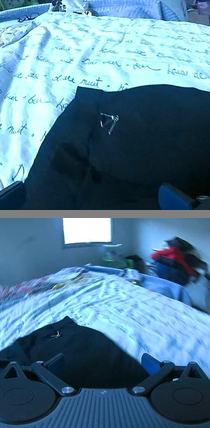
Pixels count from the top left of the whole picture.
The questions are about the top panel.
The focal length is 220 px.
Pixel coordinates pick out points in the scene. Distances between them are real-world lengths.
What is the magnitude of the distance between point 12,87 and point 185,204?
378mm

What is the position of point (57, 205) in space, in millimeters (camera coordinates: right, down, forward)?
(-44, 93, 186)

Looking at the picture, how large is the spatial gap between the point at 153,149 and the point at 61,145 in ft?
0.338

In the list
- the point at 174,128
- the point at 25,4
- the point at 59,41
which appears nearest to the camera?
the point at 174,128

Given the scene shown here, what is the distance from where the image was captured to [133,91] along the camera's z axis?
30.8 centimetres

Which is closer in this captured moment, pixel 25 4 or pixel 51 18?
pixel 51 18

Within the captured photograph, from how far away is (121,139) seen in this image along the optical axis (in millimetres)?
241

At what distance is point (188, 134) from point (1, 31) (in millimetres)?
906

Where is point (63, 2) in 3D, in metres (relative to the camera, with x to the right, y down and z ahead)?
(-0.186, -0.486, 0.935)

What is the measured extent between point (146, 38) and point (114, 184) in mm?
415

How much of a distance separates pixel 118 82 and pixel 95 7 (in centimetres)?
75.1

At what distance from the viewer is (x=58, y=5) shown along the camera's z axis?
93.7 centimetres

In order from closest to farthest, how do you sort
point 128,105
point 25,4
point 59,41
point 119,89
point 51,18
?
point 128,105, point 119,89, point 59,41, point 51,18, point 25,4

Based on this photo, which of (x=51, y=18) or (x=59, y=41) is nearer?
(x=59, y=41)

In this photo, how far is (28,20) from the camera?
1.080 m

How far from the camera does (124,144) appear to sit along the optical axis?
0.774 feet

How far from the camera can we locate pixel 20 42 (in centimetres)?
55.9

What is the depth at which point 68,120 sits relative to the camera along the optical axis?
0.925 ft

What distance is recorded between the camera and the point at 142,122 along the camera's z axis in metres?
0.257

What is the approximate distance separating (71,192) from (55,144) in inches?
2.74

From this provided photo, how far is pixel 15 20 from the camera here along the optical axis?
1118 millimetres

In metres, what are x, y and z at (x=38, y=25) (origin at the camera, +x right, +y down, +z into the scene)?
(-0.234, -0.292, 0.726)

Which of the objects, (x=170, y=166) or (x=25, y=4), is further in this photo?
(x=25, y=4)
